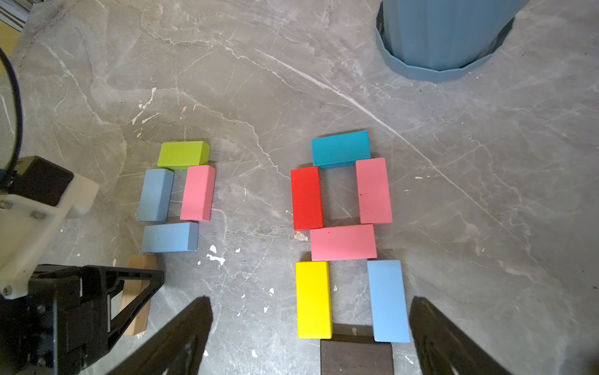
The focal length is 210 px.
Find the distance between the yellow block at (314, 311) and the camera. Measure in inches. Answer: 7.4
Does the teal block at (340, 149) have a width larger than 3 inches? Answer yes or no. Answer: No
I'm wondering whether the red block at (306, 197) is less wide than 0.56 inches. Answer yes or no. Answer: No
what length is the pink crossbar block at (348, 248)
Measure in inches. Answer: 2.3
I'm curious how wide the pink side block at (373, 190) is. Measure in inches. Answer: 1.1
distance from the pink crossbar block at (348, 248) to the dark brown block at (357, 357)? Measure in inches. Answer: 3.2
